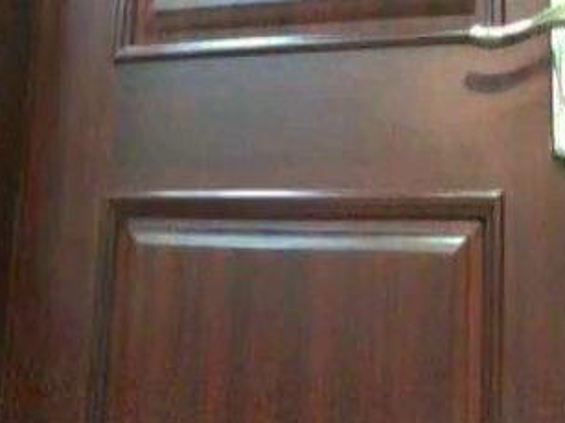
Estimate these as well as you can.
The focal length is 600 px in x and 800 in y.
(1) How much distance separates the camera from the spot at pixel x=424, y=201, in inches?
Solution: Approximately 24.1 in
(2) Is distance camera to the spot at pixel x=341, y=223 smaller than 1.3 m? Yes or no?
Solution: Yes
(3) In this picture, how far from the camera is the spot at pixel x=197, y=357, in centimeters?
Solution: Approximately 64.6 cm
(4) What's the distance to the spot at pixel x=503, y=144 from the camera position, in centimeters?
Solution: Approximately 60.2 cm
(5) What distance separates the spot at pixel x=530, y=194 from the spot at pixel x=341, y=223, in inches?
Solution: Approximately 7.5 in
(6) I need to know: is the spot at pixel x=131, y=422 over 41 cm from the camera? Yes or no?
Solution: Yes
